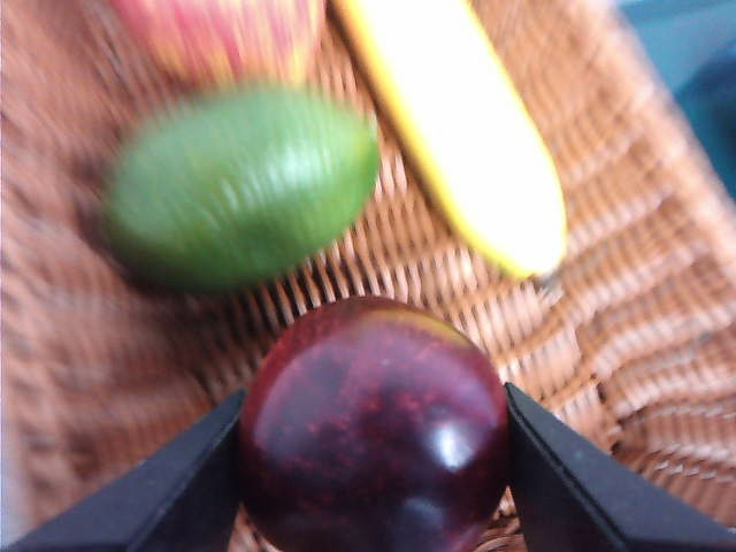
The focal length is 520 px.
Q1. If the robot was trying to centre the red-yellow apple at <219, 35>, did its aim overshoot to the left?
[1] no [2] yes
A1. [1] no

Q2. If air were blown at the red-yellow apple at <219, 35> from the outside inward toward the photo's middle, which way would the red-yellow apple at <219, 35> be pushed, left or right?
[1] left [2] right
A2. [2] right

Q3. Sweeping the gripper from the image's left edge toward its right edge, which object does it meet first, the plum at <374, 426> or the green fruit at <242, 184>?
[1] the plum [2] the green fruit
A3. [2] the green fruit

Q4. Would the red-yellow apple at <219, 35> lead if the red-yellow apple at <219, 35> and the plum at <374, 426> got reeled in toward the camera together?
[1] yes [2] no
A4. [2] no

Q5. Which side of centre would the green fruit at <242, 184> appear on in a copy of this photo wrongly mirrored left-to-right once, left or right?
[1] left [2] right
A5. [2] right

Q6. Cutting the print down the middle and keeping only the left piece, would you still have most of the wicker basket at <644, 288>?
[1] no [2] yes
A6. [1] no

